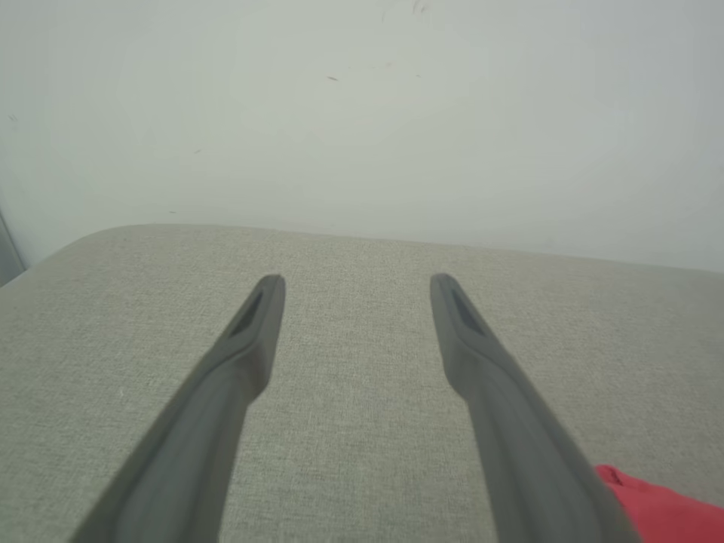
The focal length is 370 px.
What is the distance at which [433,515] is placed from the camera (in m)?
0.189

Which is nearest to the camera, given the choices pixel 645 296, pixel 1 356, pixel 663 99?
pixel 1 356

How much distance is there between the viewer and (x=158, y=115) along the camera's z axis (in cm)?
55.7

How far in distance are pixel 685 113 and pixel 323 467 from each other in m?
0.650

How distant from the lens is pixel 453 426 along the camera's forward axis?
0.754ft

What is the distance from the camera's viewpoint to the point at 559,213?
585 millimetres

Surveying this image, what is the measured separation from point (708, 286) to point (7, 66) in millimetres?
994

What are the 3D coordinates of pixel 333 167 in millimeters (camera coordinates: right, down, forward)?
(-45, -163, 575)

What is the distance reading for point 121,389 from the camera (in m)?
0.242

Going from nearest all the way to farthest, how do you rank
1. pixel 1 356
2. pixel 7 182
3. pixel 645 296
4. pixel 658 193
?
pixel 1 356 < pixel 645 296 < pixel 658 193 < pixel 7 182

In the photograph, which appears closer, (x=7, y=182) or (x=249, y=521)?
(x=249, y=521)

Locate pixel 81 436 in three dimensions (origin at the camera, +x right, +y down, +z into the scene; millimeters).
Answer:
(-161, 95, 214)

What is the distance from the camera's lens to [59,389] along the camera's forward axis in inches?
9.45

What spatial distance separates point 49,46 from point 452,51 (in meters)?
0.578

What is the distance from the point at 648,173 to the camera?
0.540 metres

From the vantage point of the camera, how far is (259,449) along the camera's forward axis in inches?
8.36

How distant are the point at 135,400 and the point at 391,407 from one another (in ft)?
0.528

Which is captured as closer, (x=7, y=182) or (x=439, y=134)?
(x=439, y=134)

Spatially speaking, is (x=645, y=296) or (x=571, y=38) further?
(x=571, y=38)

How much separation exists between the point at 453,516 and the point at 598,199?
555 mm

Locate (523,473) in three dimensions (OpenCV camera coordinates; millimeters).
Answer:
(25, 31, 58)

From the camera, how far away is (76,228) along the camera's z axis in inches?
27.00

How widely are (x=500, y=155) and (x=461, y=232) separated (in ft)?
0.443
